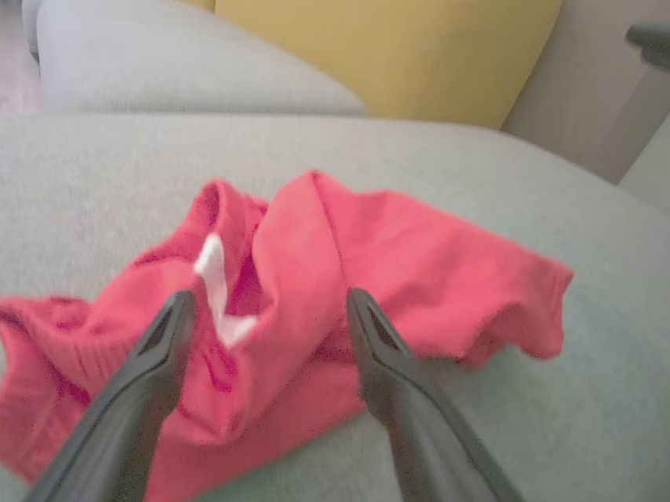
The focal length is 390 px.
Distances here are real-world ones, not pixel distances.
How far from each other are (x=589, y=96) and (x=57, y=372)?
98.9 centimetres

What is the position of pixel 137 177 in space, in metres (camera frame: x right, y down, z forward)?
(-0.140, -0.053, 0.257)

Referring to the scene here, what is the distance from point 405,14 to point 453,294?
30.04 inches

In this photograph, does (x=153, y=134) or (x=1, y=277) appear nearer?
(x=1, y=277)

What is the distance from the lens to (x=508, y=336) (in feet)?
0.579

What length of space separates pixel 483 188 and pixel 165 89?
0.458m

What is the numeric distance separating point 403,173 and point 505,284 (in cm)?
23.3

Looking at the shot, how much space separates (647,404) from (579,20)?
0.829m

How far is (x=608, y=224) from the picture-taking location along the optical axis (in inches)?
17.54

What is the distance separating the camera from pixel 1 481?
10.5 cm

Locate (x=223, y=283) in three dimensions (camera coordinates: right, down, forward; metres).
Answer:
(-0.042, 0.012, 0.139)

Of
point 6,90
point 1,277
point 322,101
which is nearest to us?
point 1,277

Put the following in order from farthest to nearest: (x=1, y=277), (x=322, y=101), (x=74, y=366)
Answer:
1. (x=322, y=101)
2. (x=1, y=277)
3. (x=74, y=366)

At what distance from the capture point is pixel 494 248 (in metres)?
0.175

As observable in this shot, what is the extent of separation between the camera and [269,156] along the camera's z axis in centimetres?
34.0

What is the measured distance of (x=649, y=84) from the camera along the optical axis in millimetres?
807

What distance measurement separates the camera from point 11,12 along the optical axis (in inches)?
87.24

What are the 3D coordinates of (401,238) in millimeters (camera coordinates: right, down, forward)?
(30, -6, 183)

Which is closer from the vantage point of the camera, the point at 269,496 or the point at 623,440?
the point at 269,496

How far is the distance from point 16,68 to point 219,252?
197.7 cm

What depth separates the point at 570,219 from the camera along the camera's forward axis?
0.421 metres

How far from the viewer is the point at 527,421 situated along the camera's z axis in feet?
0.688

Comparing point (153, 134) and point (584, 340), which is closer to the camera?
point (584, 340)
